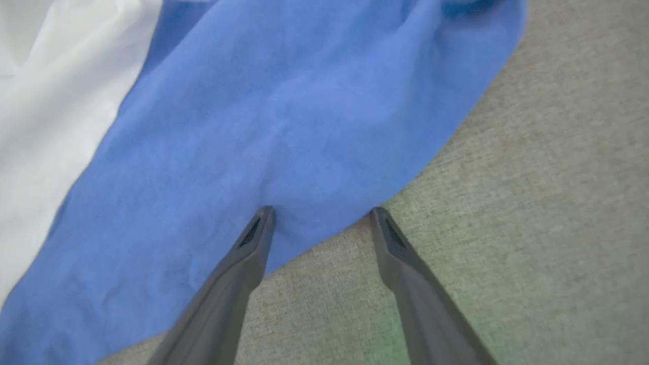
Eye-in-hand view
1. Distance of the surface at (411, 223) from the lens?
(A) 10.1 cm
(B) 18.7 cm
(A) 10.1 cm
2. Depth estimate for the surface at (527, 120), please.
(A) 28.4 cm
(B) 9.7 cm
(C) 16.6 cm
(B) 9.7 cm
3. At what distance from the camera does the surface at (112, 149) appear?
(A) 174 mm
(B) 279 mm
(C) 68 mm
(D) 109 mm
(D) 109 mm
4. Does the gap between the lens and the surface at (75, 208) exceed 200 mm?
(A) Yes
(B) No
(B) No
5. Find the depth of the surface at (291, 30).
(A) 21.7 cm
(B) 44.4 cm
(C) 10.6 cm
(C) 10.6 cm
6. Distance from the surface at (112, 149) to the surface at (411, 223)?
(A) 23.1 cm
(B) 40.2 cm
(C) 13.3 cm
(C) 13.3 cm
